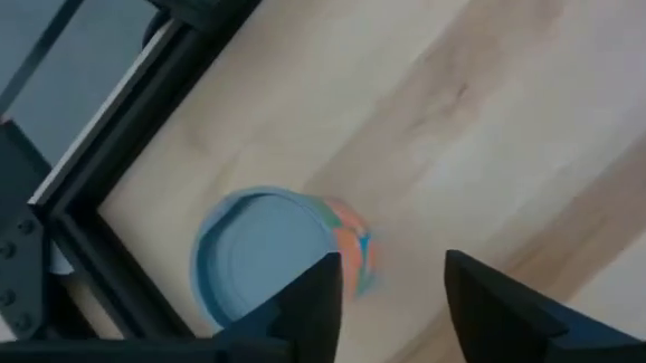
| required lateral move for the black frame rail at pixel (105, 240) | left |
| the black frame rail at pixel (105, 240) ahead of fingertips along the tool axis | 11 centimetres |
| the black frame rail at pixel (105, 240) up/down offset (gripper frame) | down: 4 centimetres |
